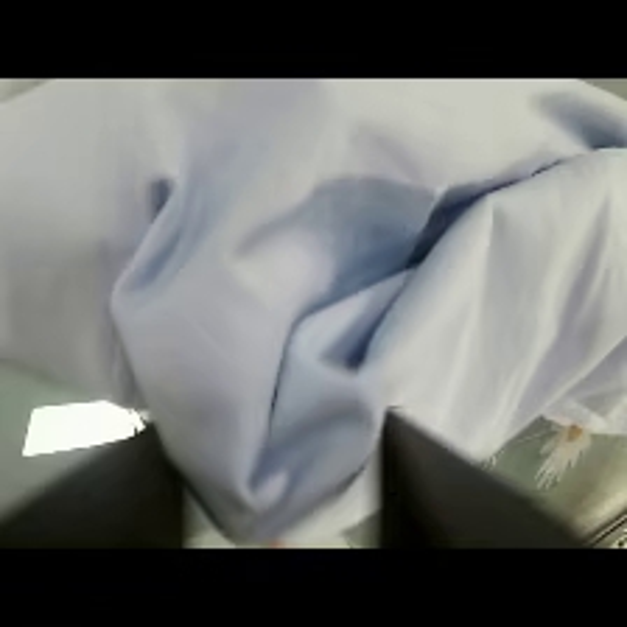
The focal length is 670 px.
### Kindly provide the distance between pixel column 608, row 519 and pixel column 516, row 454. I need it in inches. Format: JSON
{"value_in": 16.0}

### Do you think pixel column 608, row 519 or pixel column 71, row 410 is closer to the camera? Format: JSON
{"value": "pixel column 71, row 410"}

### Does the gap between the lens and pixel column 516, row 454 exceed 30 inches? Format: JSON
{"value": false}

